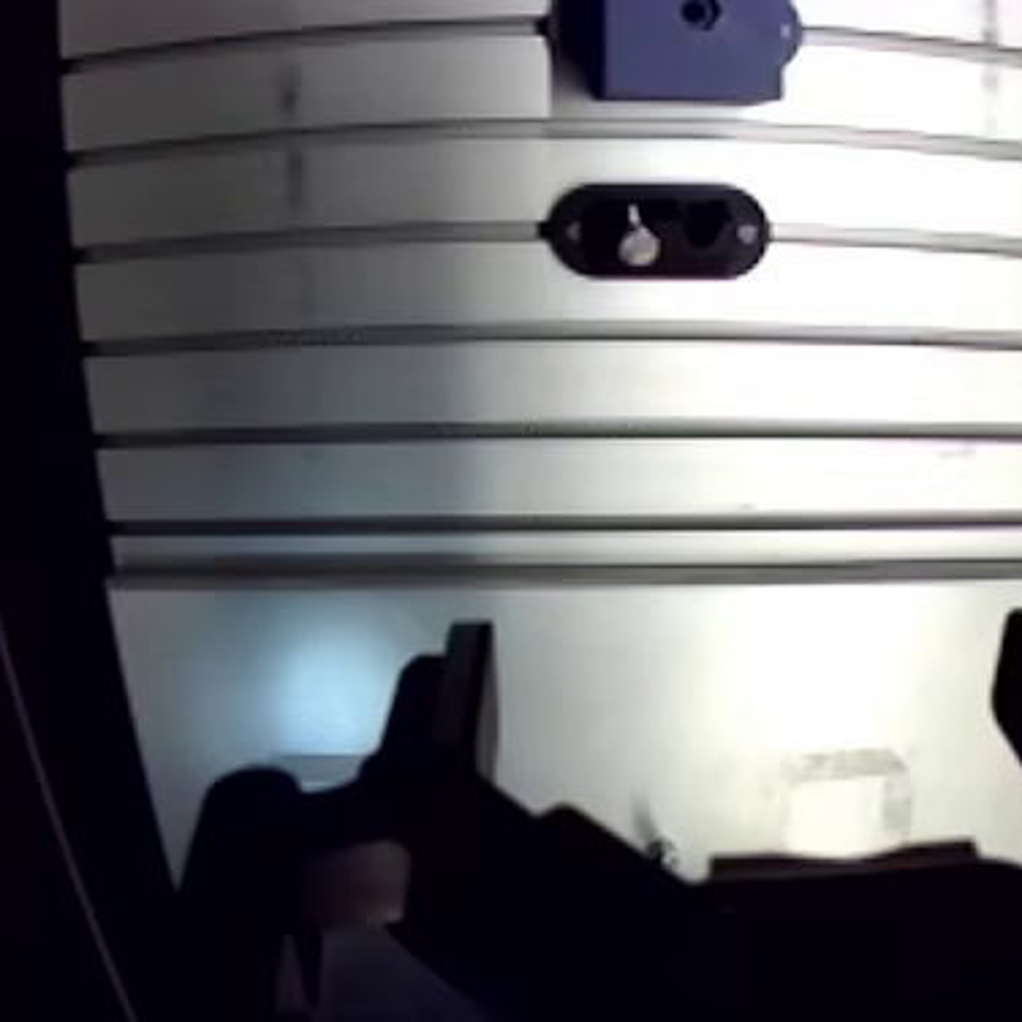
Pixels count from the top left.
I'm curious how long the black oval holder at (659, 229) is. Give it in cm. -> 10.9 cm
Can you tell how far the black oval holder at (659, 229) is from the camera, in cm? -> 47.3 cm
